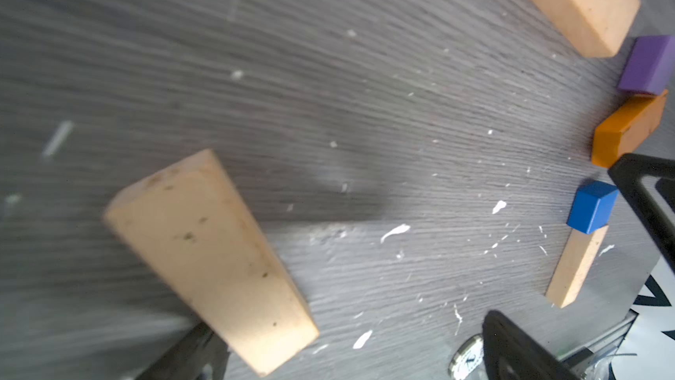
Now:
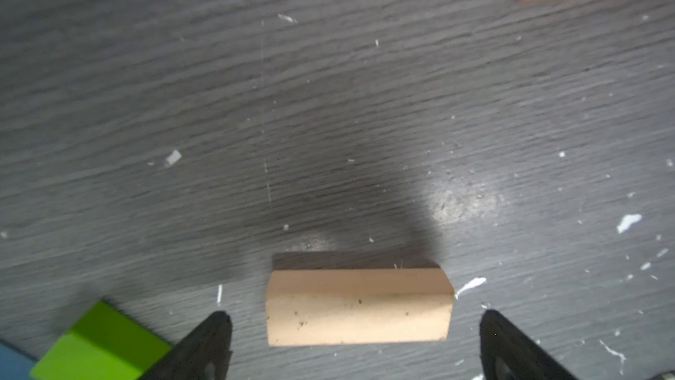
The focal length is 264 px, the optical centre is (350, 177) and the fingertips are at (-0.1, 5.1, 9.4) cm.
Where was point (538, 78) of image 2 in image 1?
[501, 57]
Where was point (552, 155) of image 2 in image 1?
[485, 129]
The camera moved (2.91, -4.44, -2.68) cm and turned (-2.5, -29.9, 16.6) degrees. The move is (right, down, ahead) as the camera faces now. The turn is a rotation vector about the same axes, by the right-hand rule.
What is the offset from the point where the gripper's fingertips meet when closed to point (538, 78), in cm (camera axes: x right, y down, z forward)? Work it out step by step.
Match in image 1: (501, 57)
Lens distortion: small
Without the rotation = (501, 57) rotated by (2.5, 29.9, -16.6) degrees = (717, -132)
Parallax in y = -132 - 78 = -210 px
Pixels from centre = -132 - 177 = -309 px
Depth = (focal length * move down - pixels from centre * move ahead) / parallax = (264 * (-4.44) - (-309) * (-2.68)) / (-210) = (-1172.16 - 828.12) / (-210) = -2000.28 / (-210) = 9.5 cm
Right of the camera ≈ 6.8 cm
Down from the camera ≈ -3.4 cm
Offset = (right, down, depth) - fingertips = (6.8, -3.4, 9.5) - (-0.1, 5.1, 9.4) = (6.9, -8.5, 0.1) cm
Between the fingers? no
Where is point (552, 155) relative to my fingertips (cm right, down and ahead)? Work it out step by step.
Match in image 1: (485, 129)
Lens distortion: small
Without the rotation = (485, 129) rotated by (2.5, 29.9, -16.6) degrees = (716, -3)
Parallax in x = 716 - 552 = 164 px
Pixels from centre = 716 - 350 = 366 px
Depth = (focal length * move right - pixels from centre * move ahead) / parallax = (264 * 2.91 - 366 * (-2.68)) / 164 = (768.24 - (-980.88)) / 164 = 1749.12 / 164 = 10.7 cm
Right of the camera = (x - centre x) * depth / focal length = (552 - 350) * 10.7 / 264 = 8.2 cm
Down from the camera = (y - centre y) * depth / focal length = (155 - 177) * 10.7 / 264 = -0.9 cm
Offset = (right, down, depth) - fingertips = (8.2, -0.9, 10.7) - (-0.1, 5.1, 9.4) = (8.3, -6.0, 1.3) cm
Between the fingers? no
